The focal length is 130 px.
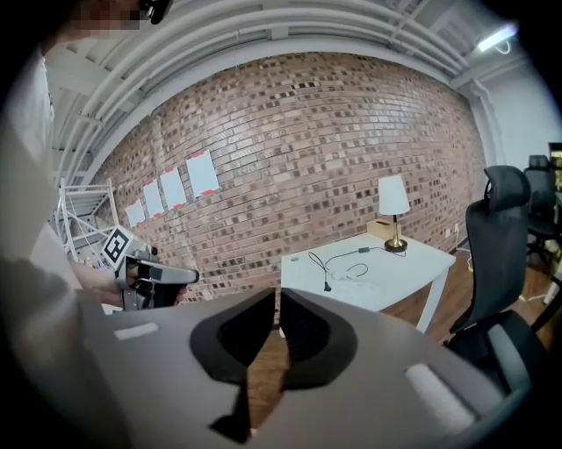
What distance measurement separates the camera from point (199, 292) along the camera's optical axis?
3.379ft

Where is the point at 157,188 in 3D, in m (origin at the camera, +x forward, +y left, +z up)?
(0.865, 1.025, 0.281)

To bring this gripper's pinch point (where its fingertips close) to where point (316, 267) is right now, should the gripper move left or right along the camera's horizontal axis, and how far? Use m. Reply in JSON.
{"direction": "right", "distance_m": 0.209}

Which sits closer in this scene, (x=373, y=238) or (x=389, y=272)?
(x=389, y=272)

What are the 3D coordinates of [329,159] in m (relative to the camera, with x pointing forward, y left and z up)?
(0.821, -0.341, 0.430)

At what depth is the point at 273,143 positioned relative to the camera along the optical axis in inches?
31.87

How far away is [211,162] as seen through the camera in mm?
833

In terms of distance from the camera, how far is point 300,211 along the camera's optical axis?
2.917 feet

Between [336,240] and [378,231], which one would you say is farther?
[336,240]

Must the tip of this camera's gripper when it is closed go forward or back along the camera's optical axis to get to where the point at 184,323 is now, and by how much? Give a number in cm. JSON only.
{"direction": "back", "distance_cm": 6.2}

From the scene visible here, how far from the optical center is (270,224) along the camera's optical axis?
908 mm

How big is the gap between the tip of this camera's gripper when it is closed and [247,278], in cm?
99.6

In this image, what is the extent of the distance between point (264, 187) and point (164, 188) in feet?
2.752

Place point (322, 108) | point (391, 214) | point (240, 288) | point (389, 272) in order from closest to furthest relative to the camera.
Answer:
point (389, 272), point (391, 214), point (322, 108), point (240, 288)

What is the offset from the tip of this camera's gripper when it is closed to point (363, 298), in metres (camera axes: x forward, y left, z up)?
(0.249, -0.283, -0.197)

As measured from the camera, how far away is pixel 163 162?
2.711ft

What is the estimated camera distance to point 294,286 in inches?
22.97

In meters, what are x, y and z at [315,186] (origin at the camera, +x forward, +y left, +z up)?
(0.856, -0.242, 0.241)

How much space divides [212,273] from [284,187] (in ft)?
2.925

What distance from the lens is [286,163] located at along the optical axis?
83.3 centimetres

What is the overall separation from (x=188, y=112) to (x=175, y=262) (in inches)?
50.45

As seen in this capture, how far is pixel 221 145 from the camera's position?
0.812 meters

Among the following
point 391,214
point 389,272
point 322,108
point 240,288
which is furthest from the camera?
point 240,288

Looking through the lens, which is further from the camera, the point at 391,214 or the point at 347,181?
the point at 347,181

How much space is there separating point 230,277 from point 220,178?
2.510ft

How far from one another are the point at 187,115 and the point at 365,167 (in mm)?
1435

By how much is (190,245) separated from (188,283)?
37.03 inches
